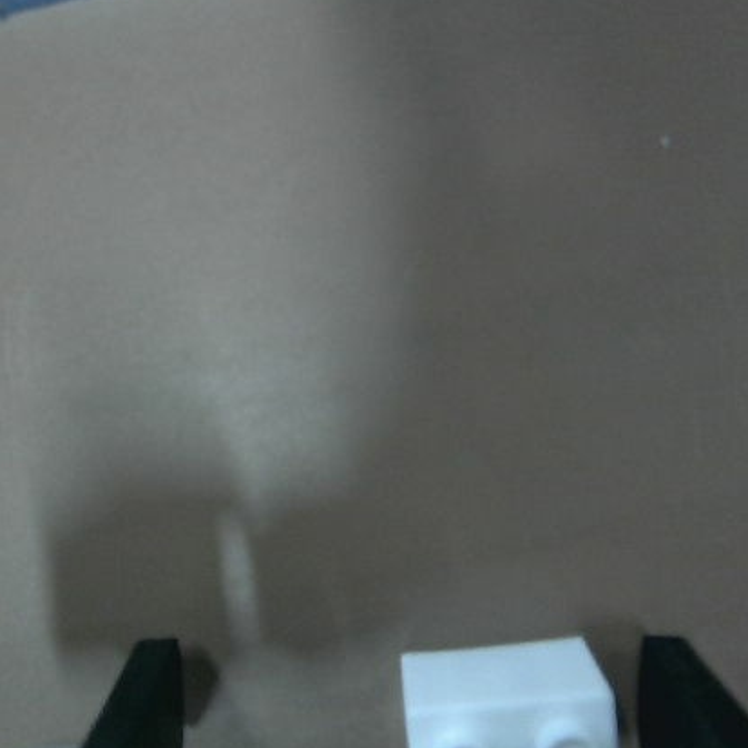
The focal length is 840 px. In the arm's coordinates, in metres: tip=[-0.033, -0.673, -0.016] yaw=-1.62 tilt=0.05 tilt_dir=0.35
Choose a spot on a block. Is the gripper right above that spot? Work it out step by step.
Block: at (513, 714)
Where the gripper would land: (415, 656)
Error right in the image ≈ 0.014 m
Error up in the image ≈ 0.002 m
Image right, in the arm's axes = (cos(yaw), sin(yaw)) = (cos(-1.62), sin(-1.62)) = (-0.049, -0.999)
Image up, in the arm's axes = (-sin(yaw), cos(yaw)) = (0.999, -0.049)
Move = error right × image right + error up × image up = 0.014 × (-0.049, -0.999) + 0.002 × (0.999, -0.049) = (0.001, -0.014) m
Target = tip + move = (-0.033, -0.673) + (0.001, -0.014) = (-0.032, -0.687) m
Length of the move = √(0.001² + (-0.014)²) = 0.014 m
Lined up (within 0.02 m)? 0.014 < 0.02, so yes
